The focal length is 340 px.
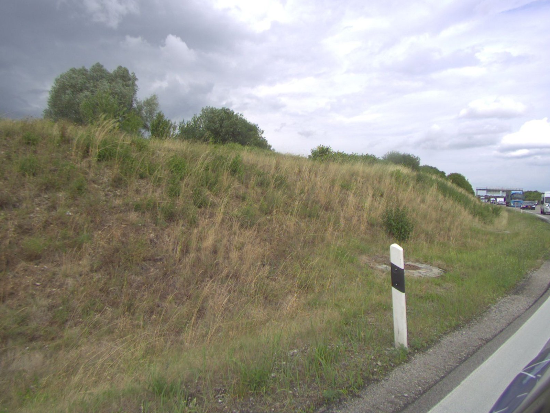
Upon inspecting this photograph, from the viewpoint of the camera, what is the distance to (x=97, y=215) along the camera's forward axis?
6023 millimetres

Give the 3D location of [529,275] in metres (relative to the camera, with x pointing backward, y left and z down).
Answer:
(-7.71, -5.51, 1.44)

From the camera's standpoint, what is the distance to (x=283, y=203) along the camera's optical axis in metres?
9.67

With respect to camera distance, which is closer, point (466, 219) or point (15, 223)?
point (15, 223)

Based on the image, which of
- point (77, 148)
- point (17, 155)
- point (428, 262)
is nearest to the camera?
point (17, 155)

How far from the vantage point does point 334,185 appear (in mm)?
13781

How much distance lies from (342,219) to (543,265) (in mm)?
5035

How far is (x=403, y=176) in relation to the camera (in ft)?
75.5

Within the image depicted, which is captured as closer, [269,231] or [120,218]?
[120,218]

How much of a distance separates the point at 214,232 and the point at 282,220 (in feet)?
7.58

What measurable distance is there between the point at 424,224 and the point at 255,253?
34.4 ft

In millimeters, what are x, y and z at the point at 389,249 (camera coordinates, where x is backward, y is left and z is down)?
(-10110, -3328, 1185)

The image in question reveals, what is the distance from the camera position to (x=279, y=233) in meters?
8.38

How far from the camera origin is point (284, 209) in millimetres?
9482

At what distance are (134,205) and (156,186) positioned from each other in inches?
39.7

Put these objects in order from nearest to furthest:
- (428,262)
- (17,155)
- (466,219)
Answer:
(17,155) < (428,262) < (466,219)

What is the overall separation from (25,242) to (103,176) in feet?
8.09

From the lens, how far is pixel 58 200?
590cm

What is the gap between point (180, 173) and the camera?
8346 millimetres

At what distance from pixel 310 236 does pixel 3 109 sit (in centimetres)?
729

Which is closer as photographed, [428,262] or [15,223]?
[15,223]

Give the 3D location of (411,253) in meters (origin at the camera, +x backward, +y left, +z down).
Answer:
(-9.67, -3.77, 1.24)

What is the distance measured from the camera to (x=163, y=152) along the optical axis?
875 cm
